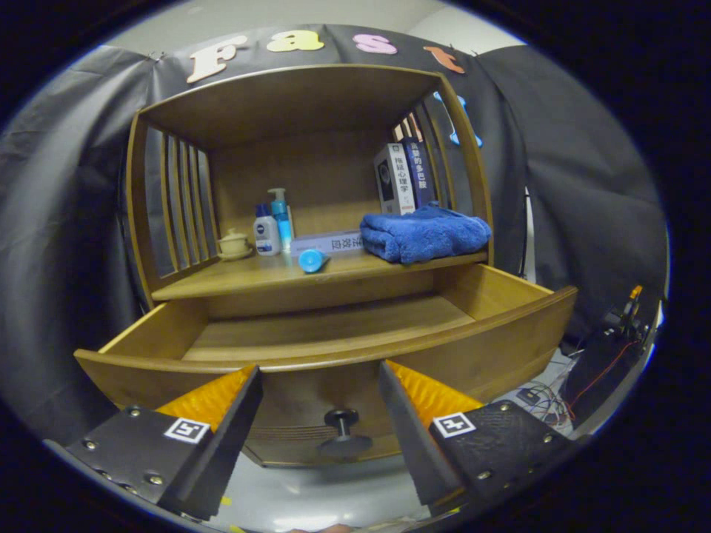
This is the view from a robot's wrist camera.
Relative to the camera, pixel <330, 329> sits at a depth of 0.391 meters.
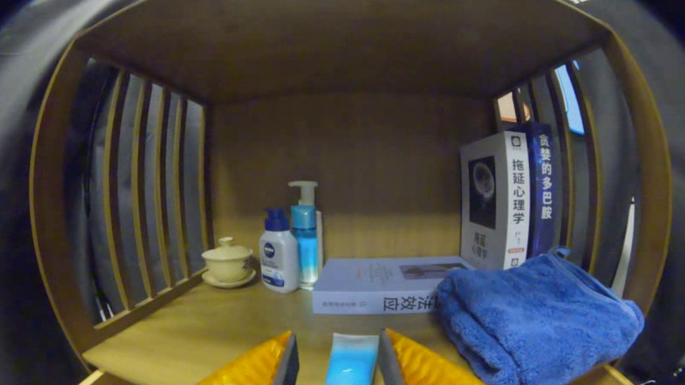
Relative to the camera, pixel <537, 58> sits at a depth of 0.266 meters.
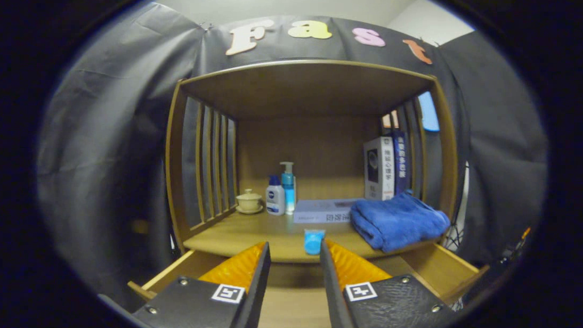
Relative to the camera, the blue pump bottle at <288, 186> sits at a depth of 0.524 meters.
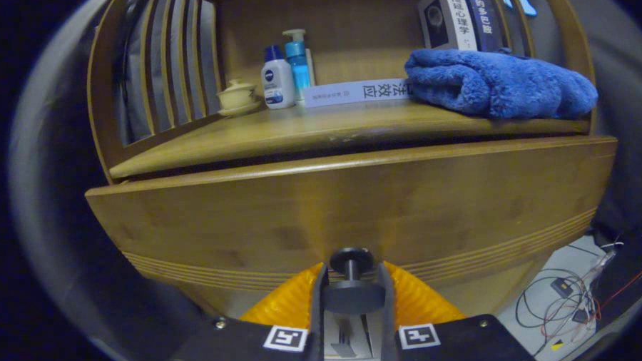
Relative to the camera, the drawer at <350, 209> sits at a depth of 0.126 meters.
